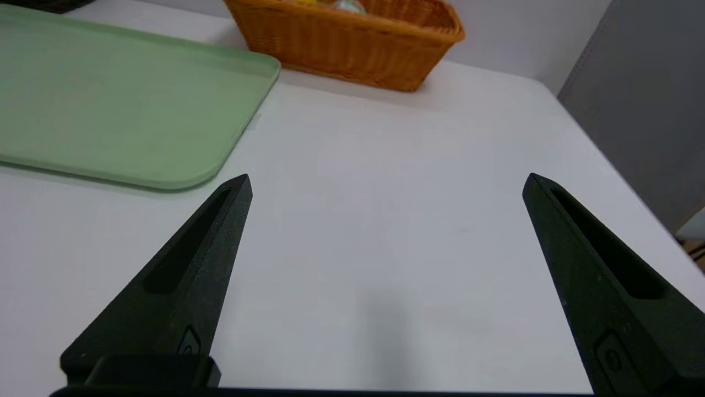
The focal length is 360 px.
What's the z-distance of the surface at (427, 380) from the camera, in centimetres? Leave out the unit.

18.5

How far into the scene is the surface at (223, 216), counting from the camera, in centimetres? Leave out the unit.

9.5

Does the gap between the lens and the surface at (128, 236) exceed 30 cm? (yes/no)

no

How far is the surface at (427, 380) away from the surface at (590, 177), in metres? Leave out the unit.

0.309

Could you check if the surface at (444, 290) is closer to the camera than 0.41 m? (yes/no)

yes

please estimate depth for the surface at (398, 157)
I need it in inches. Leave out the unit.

13.5

